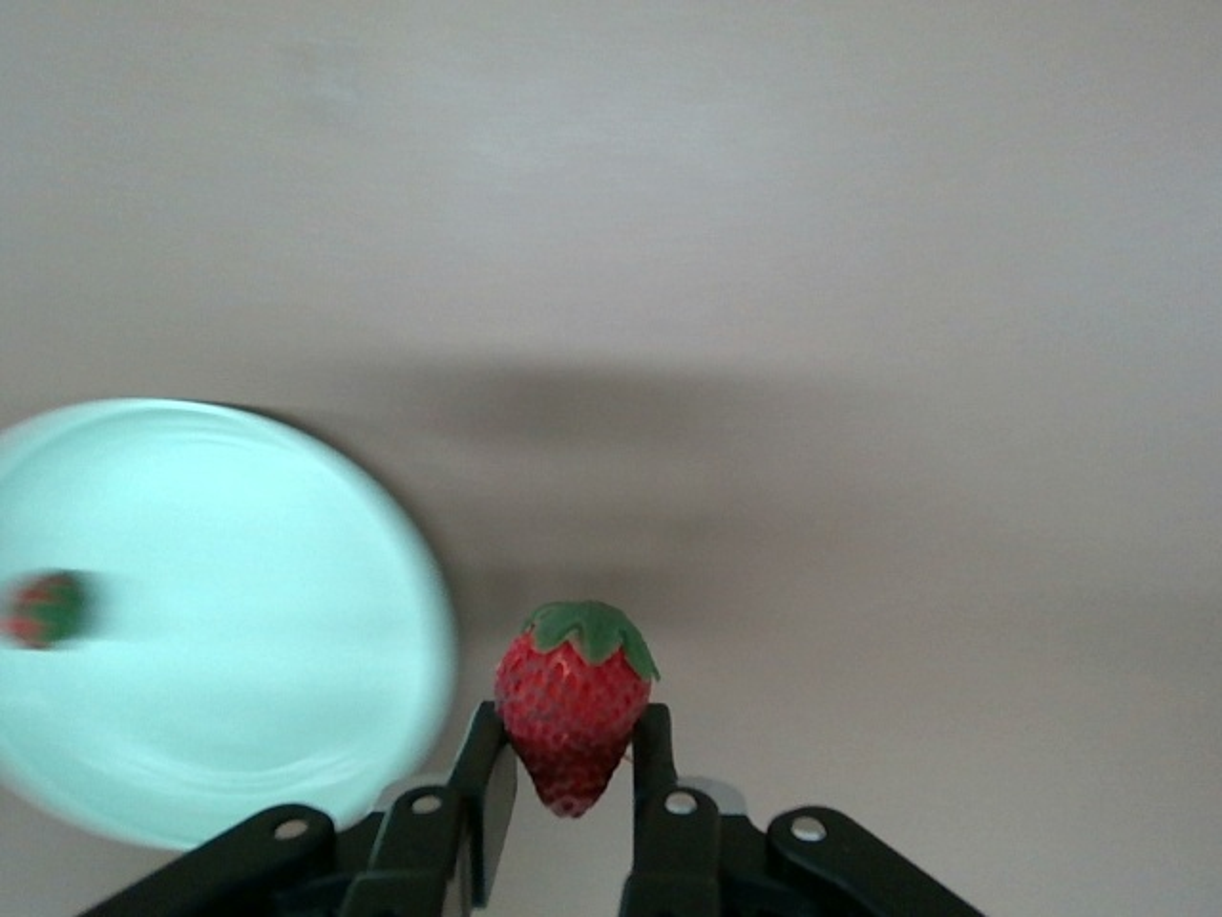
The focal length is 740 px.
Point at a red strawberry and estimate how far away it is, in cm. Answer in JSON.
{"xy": [575, 677], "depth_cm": 14.0}
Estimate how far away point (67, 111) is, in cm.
26.6
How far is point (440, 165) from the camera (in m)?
0.275
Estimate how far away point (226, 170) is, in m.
0.273
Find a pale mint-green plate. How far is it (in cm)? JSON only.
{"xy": [260, 660], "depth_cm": 32.0}
